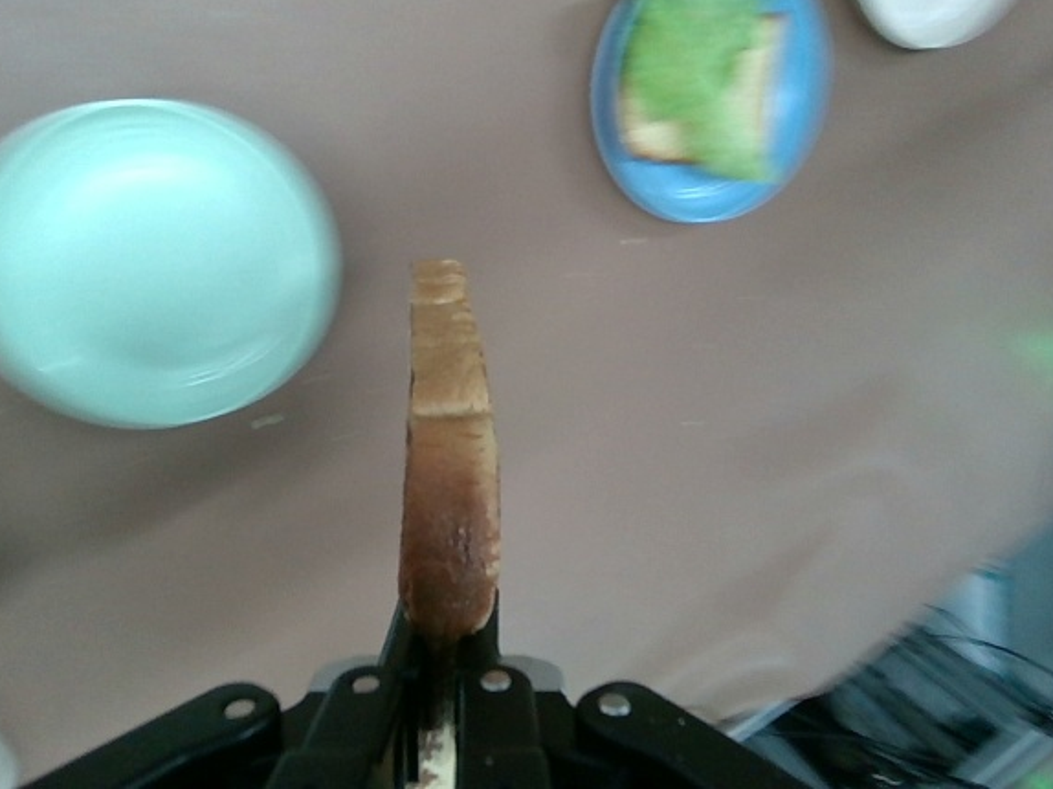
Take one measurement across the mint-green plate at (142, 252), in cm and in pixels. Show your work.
Physical size: about 20.3 cm
Edges: (143, 100), (143, 426)
Apparent size = 426 - 100 = 326 px
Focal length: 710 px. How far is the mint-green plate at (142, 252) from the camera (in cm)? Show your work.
Depth = focal length * physical size / apparent size = 710 * 20.3 / 326 = 44.2 cm
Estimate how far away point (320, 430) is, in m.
0.53
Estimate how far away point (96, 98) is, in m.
0.41
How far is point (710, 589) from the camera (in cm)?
74.3
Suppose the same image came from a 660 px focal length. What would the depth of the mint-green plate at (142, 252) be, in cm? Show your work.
Depth = focal length * physical size / apparent size = 660 * 20.3 / 326 = 41.1 cm
